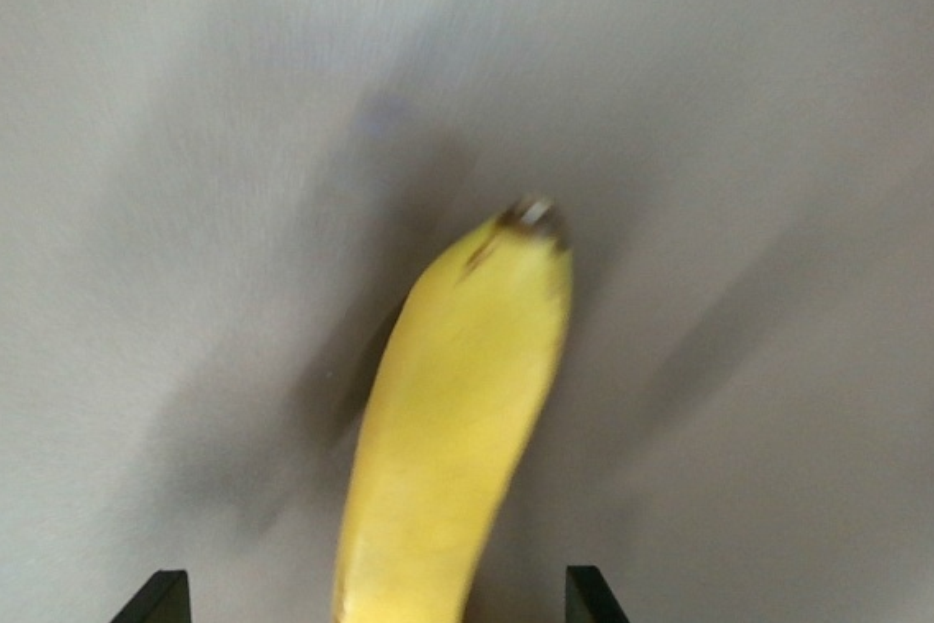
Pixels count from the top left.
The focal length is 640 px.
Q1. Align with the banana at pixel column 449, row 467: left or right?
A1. Right.

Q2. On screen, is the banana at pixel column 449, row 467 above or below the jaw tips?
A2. Above.

